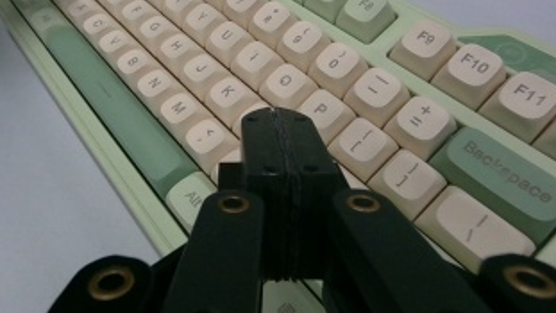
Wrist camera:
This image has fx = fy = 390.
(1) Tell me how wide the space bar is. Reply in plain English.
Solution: A gripper closing on the space bar needs an opening of about 0.018 m.
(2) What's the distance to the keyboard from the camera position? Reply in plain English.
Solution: The range from the camera to the keyboard is 0.182 m.
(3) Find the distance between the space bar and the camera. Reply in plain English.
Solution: The space bar has a depth from the camera of 0.148 m.
